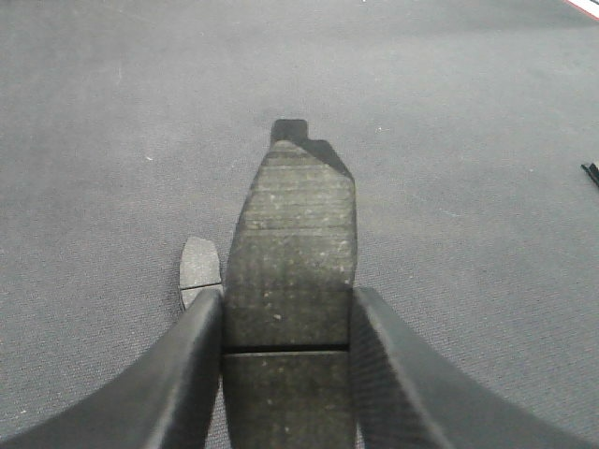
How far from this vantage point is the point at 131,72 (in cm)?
60.5

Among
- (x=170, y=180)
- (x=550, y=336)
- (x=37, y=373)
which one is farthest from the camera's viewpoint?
(x=170, y=180)

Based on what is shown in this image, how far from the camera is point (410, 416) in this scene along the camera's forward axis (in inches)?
2.77

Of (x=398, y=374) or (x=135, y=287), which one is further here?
(x=135, y=287)

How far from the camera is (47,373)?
320 mm

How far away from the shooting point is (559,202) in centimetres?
49.7

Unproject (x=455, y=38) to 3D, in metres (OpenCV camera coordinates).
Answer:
(0.283, -0.280, 0.780)

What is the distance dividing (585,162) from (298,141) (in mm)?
549

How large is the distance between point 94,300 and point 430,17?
0.748 meters

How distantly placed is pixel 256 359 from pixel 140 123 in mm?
461

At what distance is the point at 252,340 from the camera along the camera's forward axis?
0.114m

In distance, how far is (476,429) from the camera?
2.62 inches

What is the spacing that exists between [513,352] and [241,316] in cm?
32.6

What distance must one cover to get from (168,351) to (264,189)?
0.174ft

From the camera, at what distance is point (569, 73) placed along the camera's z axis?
2.380 ft

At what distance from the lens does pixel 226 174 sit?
0.479m

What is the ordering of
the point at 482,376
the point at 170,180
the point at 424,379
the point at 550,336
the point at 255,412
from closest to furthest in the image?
the point at 424,379 → the point at 255,412 → the point at 482,376 → the point at 550,336 → the point at 170,180

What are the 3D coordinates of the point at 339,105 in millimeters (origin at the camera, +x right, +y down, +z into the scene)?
(68, -129, 595)

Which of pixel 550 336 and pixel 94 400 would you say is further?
pixel 550 336

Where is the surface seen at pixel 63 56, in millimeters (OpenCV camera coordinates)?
(-293, -197, 616)

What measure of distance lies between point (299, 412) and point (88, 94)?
537 millimetres

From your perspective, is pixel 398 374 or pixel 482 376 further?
pixel 482 376

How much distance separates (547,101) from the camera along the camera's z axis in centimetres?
65.4
